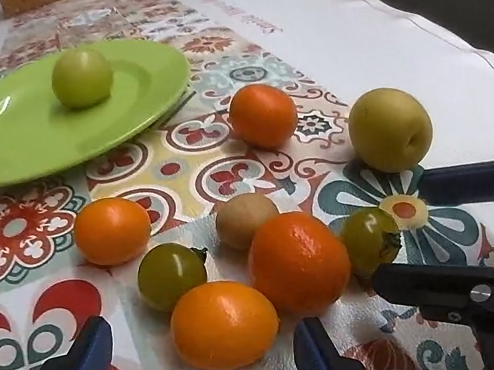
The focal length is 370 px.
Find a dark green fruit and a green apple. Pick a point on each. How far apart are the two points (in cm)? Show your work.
Dark green fruit: at (171, 270), depth ≈ 14.1 cm
Green apple: at (389, 128), depth ≈ 16.8 cm
Difference across the image ≈ 12.6 cm
Depth difference = 16.8 - 14.1 = 2.7 cm
Distance = √(difference across the image² + depth difference²) = √(12.6² + 2.7²) = 12.9 cm
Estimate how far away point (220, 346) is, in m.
0.117
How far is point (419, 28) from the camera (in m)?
0.381
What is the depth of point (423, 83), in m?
0.272
